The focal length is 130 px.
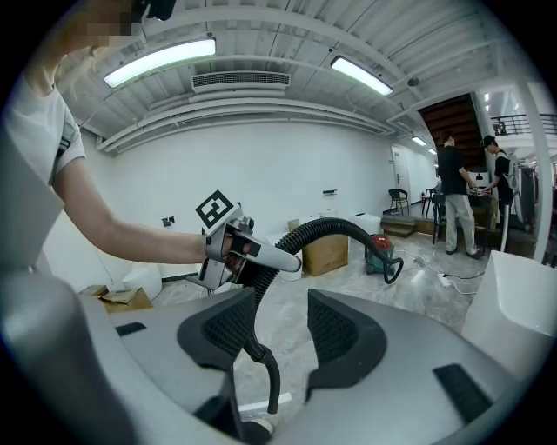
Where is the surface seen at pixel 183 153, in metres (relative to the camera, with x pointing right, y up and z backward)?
(-1.624, 1.181, -1.753)

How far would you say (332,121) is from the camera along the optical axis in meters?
2.243

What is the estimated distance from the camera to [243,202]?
2.110 meters

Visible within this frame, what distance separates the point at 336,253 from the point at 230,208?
1731 mm

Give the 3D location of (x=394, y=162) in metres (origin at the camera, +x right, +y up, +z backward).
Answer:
(3.577, 1.929, -3.107)

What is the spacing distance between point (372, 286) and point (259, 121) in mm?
2947

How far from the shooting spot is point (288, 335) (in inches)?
34.58

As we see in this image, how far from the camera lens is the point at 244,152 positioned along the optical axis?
2.029m

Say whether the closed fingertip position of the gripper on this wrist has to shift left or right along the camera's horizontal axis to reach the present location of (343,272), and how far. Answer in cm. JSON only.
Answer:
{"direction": "right", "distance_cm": 84.6}

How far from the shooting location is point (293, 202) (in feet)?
7.697

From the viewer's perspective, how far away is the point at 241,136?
1.981 meters

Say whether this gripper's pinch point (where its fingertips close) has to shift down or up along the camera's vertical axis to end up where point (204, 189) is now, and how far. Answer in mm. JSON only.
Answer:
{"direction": "up", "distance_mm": 601}

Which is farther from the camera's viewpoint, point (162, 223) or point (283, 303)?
point (162, 223)

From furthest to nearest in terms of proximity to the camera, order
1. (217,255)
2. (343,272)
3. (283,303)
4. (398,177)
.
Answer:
(398,177) → (343,272) → (283,303) → (217,255)

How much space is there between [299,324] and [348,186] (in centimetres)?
274.6

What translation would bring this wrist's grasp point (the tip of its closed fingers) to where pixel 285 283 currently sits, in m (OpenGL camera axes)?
(0.070, -0.721, -1.494)

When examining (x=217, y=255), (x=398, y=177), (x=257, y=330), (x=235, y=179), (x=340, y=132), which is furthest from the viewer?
(x=398, y=177)

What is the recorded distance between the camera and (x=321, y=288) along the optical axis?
1.384 meters

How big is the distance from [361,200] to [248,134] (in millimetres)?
2801

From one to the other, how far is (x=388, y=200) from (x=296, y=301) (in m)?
3.819

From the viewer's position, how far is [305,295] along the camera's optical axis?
133.7 cm

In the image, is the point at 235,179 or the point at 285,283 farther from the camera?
the point at 235,179

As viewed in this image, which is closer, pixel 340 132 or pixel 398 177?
pixel 340 132

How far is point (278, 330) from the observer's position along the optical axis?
948 mm

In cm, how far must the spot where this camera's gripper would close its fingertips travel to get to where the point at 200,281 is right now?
15.0

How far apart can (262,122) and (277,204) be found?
1.549 meters

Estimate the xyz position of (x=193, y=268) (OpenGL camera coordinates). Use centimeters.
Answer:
(-149.1, -78.4, -196.4)
